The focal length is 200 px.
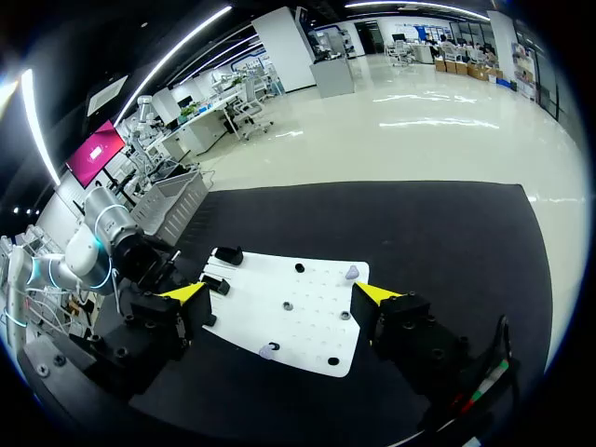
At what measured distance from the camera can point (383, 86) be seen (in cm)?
288.5

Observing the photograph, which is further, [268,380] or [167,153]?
[167,153]

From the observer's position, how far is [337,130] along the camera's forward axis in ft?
7.146

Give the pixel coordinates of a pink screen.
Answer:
(98, 148)

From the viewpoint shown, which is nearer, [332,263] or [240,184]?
[332,263]

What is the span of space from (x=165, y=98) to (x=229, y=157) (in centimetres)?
434.9

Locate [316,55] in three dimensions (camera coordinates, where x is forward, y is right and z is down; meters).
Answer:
(3.589, 0.719, -3.987)

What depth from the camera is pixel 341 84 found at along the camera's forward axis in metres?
2.932

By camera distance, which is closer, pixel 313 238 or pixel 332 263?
pixel 332 263

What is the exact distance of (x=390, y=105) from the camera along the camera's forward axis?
222.8 centimetres

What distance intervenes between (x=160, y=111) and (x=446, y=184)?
6713 millimetres

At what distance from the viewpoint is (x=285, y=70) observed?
12.892 ft

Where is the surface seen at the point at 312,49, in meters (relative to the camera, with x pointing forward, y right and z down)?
(3.620, 0.648, -4.258)

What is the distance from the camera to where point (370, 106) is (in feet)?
7.838

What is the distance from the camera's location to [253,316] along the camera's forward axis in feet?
0.856

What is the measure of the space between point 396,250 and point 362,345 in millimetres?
139

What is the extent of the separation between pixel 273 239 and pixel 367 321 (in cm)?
27.8

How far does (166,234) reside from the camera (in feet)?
1.455
